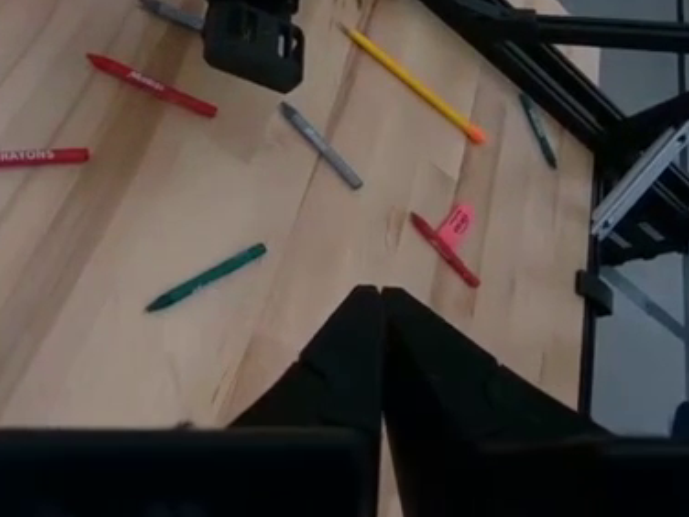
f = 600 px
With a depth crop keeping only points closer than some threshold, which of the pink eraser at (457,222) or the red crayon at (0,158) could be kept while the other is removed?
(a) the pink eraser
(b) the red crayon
(b) the red crayon
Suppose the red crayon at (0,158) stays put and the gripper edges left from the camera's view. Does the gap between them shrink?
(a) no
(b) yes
(b) yes
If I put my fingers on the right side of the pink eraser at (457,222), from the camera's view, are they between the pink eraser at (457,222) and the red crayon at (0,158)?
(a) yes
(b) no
(b) no
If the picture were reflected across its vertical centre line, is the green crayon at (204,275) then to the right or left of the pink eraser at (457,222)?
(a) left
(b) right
(b) right
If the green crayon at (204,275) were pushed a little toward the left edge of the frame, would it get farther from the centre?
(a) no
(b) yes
(b) yes
